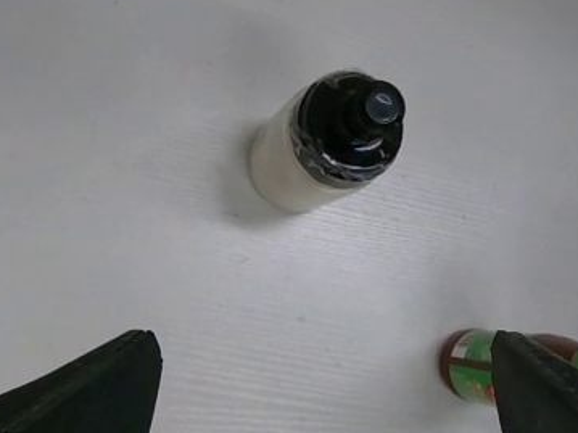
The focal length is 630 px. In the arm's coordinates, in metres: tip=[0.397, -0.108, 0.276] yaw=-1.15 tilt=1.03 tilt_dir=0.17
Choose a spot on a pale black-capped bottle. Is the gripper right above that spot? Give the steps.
Pale black-capped bottle: at (324, 140)
Going straight down, the gripper lands at: (178, 337)
Error right in the picture ≈ 0.055 m
Error up in the picture ≈ 0.098 m
Picture right, in the arm's axes = (cos(yaw), sin(yaw)) = (cos(-1.15), sin(-1.15)) = (0.408, -0.913)
Picture up, in the arm's axes = (-sin(yaw), cos(yaw)) = (0.913, 0.408)
Move = error right × picture right + error up × picture up = 0.055 × (0.408, -0.913) + 0.098 × (0.913, 0.408) = (0.112, -0.010) m
New position = tip + move = (0.397, -0.108) + (0.112, -0.010) = (0.509, -0.118) m
Distance to move = √(0.112² + (-0.010)²) = 0.112 m
Lined up (within 0.02 m)? 0.112 ≥ 0.02, so no
